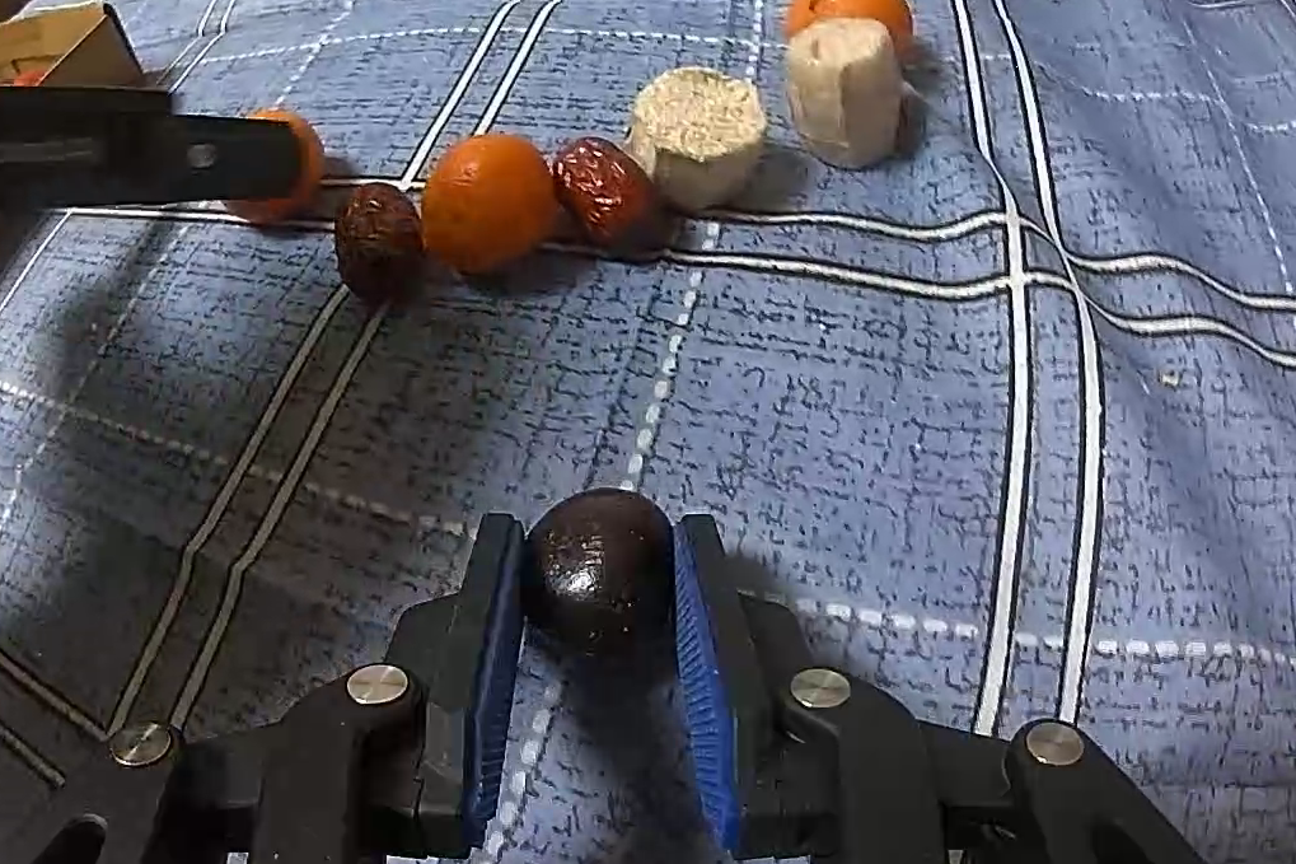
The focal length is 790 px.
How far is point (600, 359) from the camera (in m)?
0.156
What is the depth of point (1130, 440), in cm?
12.0
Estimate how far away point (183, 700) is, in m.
0.126
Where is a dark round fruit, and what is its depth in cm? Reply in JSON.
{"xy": [597, 556], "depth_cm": 10.9}
